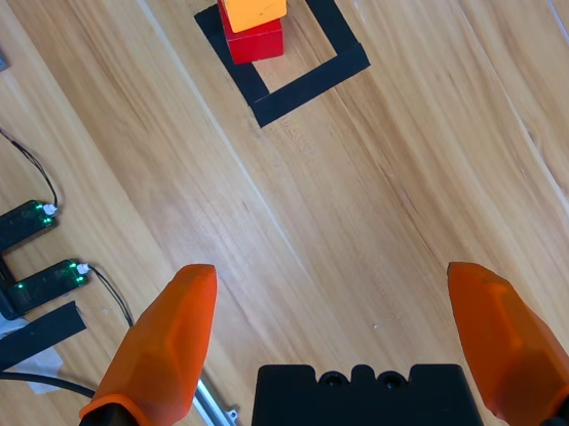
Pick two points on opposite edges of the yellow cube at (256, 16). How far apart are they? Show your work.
Real span: about 3.6 cm
Edge pixels: (228, 16), (281, 16)
Span in pixels = 281 - 228 = 53 px
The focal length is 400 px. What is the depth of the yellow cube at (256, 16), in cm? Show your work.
Distance = focal length * real span / span in pixels = 400 * 3.6 / 53 = 27.2 cm
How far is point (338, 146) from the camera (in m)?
0.33
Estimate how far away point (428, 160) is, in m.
0.33
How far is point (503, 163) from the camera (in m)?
0.33
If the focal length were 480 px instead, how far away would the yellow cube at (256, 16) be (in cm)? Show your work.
Distance = focal length * real span / span in pixels = 480 * 3.6 / 53 = 32.6 cm
